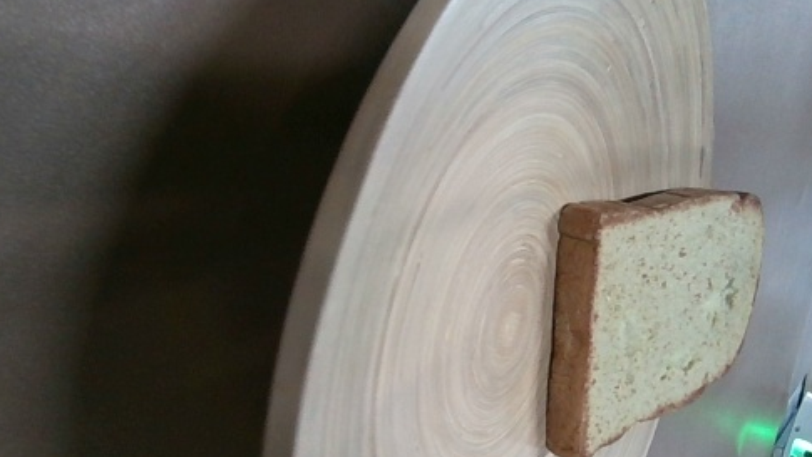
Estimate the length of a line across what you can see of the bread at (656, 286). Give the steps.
Physical size ≈ 10.5 cm
Endpoints: (648, 419), (663, 192)
Size in the image = √((663 - 648)² + (419 - 192)²) = 227 px
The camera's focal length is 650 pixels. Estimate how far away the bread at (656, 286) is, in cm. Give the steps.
Depth = focal length × physical size / size in the image = 650 × 10.5 / 227 = 30.1 cm
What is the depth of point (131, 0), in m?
0.132
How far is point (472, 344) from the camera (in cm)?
22.0
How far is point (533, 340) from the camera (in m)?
0.260
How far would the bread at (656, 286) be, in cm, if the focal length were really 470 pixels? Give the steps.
Depth = focal length × physical size / size in the image = 470 × 10.5 / 227 = 21.7 cm
